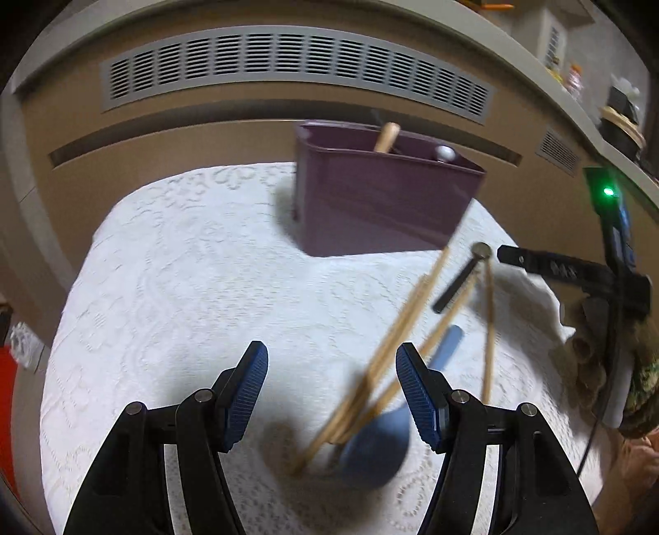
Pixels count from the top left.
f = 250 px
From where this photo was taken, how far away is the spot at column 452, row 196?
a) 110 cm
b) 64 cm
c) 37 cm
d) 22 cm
d

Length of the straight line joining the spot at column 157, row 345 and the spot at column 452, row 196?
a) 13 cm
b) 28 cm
b

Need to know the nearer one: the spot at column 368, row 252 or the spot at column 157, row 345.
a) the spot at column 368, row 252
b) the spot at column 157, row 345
b

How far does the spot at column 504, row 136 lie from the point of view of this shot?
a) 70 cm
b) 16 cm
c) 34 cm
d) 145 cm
c

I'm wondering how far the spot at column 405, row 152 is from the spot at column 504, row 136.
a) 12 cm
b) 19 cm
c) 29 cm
c

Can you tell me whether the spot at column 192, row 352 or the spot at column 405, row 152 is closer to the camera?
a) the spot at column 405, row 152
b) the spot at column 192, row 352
b

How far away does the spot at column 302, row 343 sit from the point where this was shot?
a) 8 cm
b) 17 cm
b

